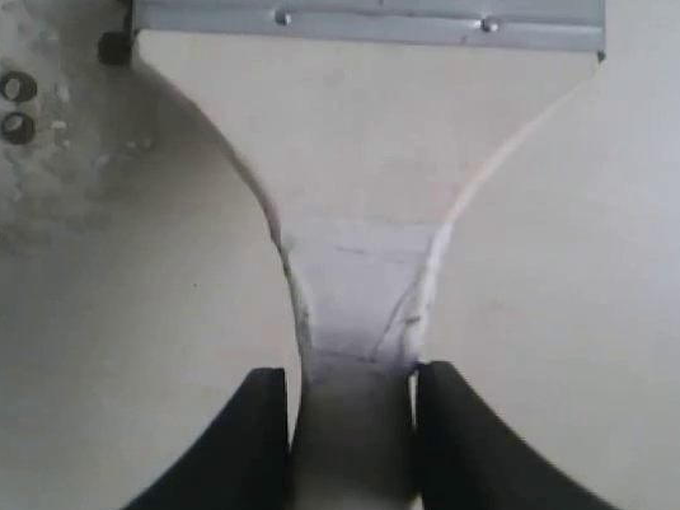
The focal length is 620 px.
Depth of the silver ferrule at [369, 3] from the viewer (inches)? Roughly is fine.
4 in.
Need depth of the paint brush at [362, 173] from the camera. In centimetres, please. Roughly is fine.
11 cm.
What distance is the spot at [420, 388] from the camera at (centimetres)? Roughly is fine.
11 cm.
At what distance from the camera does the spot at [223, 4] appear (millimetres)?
105 mm.
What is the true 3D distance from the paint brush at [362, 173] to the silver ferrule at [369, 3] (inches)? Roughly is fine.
1 in.
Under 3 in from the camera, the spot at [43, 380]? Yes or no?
No.
